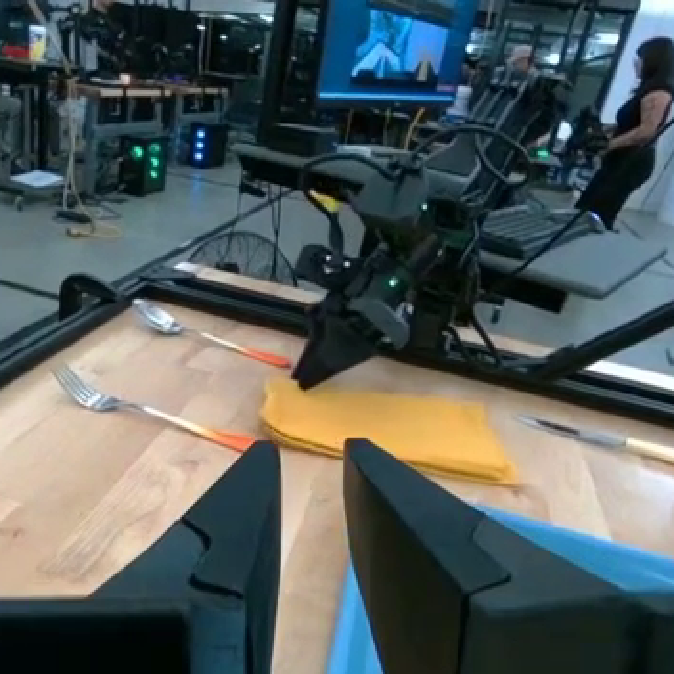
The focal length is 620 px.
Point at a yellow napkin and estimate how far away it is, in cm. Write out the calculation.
Pixel: (431, 429)
Edges: (264, 405), (499, 446)
Size in pixels = √((499 - 264)² + (446 - 405)²) = 239 px
Actual size ≈ 23.3 cm
Distance from the camera = focal length × actual size / size in pixels = 620 × 23.3 / 239 = 60.4 cm
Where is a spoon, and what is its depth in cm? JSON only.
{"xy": [156, 316], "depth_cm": 77.1}
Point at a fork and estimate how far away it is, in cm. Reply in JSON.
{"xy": [96, 401], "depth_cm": 58.8}
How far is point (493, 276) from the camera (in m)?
1.081
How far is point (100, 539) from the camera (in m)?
0.429
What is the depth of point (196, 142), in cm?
586.9
